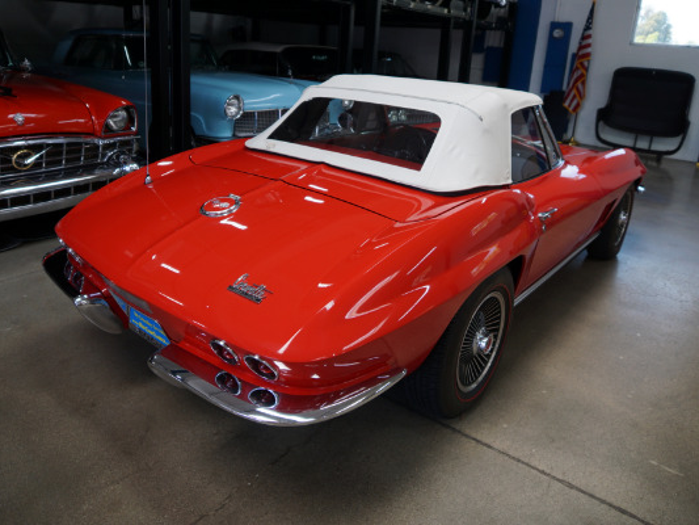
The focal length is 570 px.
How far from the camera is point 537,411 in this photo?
7.47 feet

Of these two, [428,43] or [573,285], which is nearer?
[573,285]

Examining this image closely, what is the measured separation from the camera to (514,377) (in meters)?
2.51

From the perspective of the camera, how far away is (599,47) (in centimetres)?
959

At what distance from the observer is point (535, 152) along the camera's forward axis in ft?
9.31

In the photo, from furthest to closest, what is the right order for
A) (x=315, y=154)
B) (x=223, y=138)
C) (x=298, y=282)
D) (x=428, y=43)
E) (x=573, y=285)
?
(x=428, y=43), (x=223, y=138), (x=573, y=285), (x=315, y=154), (x=298, y=282)

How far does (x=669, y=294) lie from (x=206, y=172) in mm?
2844

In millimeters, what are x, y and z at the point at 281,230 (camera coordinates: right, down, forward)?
(-229, -108, 1925)

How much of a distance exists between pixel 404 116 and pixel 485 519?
1713mm

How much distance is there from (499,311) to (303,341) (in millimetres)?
1064

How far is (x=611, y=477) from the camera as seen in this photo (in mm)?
1940

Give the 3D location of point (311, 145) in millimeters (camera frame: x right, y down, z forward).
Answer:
(-176, -542, 2653)

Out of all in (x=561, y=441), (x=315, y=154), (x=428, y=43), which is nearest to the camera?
(x=561, y=441)

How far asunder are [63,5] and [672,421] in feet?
29.9

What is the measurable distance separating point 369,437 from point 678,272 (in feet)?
9.61

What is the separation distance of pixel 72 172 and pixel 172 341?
2.42 metres

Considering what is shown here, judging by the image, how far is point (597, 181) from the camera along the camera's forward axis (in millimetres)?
3138

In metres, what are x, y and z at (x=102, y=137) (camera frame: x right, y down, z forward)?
(-1.65, -0.84, 3.82)

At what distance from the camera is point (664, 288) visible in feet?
12.0

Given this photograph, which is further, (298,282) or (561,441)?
(561,441)

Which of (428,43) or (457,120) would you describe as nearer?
(457,120)

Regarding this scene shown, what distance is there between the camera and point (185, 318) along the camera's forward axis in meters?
1.63

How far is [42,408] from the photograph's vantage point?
2.09 m
